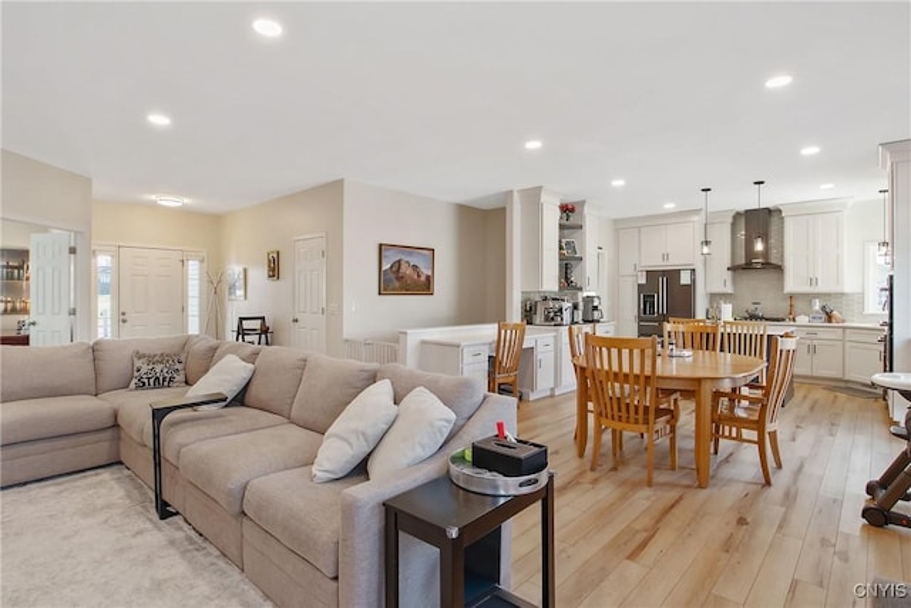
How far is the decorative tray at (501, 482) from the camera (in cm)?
157.9
